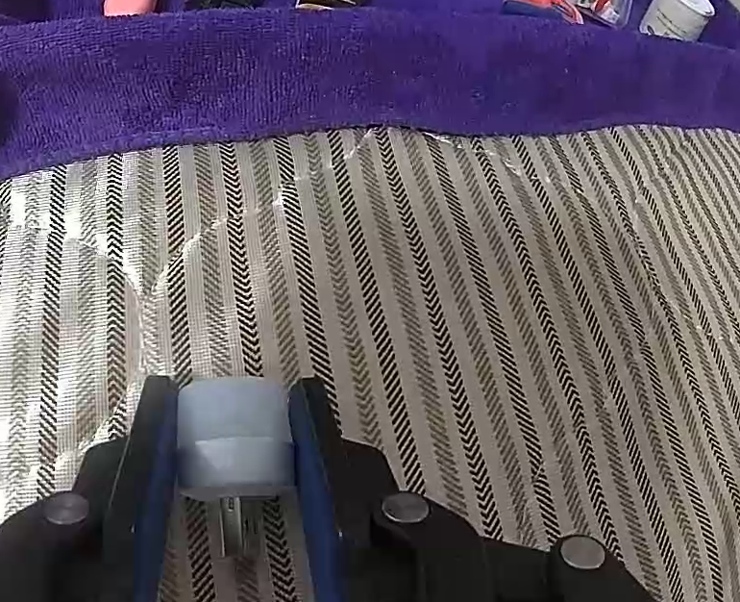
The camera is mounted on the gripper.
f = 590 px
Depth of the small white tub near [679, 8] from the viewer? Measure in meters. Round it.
0.22 meters

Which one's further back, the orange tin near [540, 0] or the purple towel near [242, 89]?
the orange tin

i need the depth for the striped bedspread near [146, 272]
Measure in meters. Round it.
0.14 meters

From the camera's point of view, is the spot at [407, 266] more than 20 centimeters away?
no

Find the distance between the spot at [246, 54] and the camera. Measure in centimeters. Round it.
14 centimeters

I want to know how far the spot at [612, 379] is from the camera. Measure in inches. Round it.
6 inches

